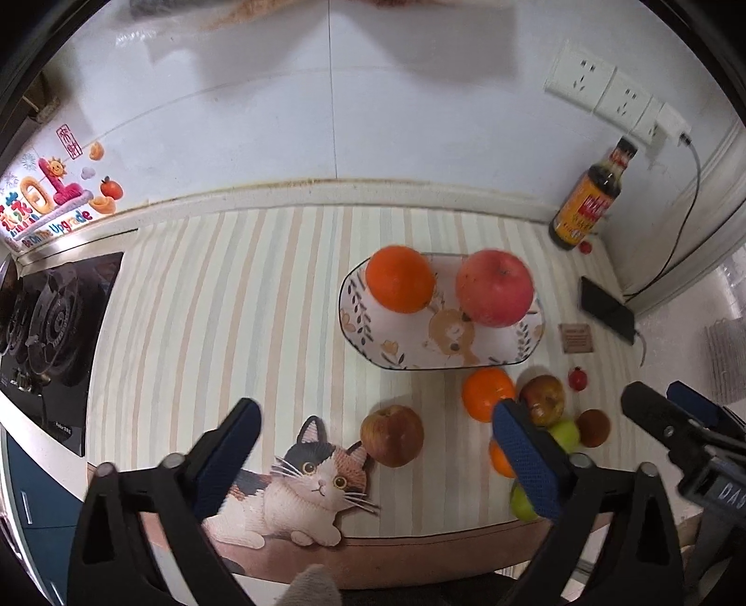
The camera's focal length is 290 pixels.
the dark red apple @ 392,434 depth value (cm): 25.6
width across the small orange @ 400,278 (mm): 70
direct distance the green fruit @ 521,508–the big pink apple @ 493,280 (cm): 26.5
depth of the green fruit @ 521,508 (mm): 239
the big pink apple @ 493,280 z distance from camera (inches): 11.6
